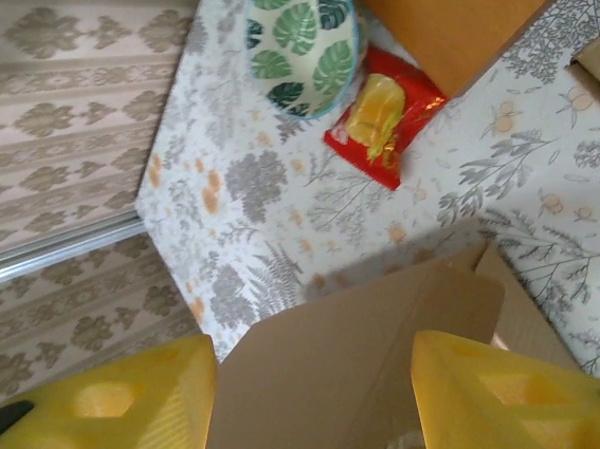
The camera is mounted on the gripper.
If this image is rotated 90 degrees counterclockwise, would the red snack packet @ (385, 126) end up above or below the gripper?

Above.

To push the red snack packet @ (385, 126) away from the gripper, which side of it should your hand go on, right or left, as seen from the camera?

Left.

